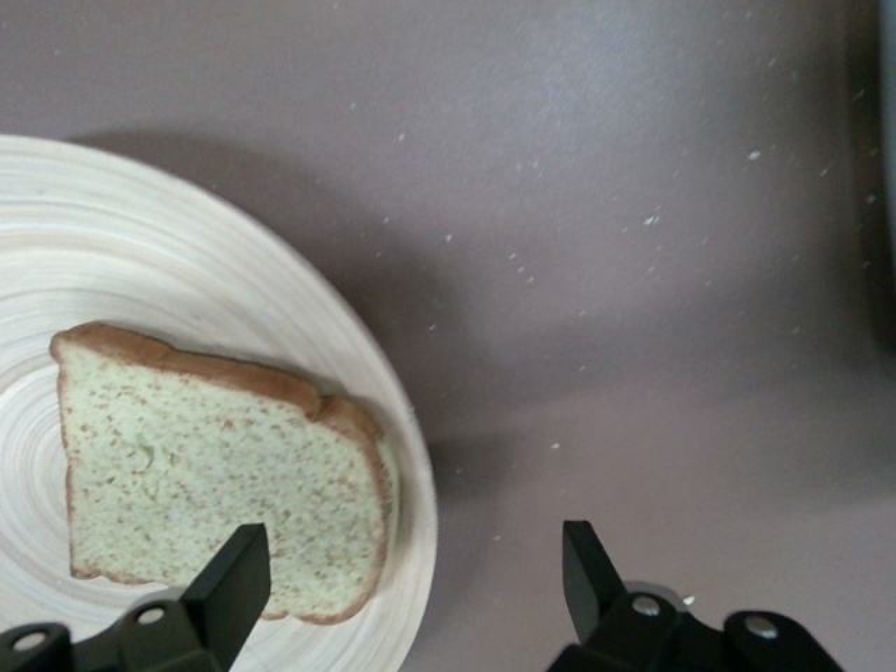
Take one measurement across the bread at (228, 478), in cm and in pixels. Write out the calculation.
Real span ≈ 13.7 cm
Opposite edges: (64, 444), (396, 514)
Span in the image = sqrt((396 - 64)^2 + (514 - 444)^2) = 339 px
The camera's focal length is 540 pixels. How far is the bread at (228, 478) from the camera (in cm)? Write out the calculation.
Distance from the camera = focal length * real span / span in the image = 540 * 13.7 / 339 = 21.8 cm
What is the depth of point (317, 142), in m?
0.215
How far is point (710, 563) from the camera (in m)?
0.267
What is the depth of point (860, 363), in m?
0.238
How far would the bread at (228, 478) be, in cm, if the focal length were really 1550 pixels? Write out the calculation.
Distance from the camera = focal length * real span / span in the image = 1550 * 13.7 / 339 = 62.6 cm
